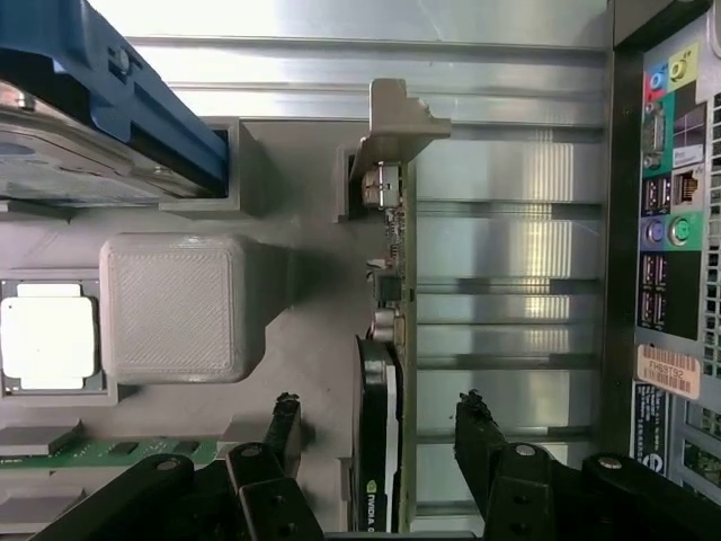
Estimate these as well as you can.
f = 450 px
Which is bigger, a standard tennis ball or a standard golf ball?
A tennis ball is bigger than a golf ball.
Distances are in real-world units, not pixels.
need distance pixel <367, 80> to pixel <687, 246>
16.3 cm.
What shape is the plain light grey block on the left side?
Roughly square with rounded corners
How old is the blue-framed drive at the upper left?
Can't tell from the photo
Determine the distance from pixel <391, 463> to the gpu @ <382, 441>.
0.9 cm.
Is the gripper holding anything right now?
No, its jaws look open and empty
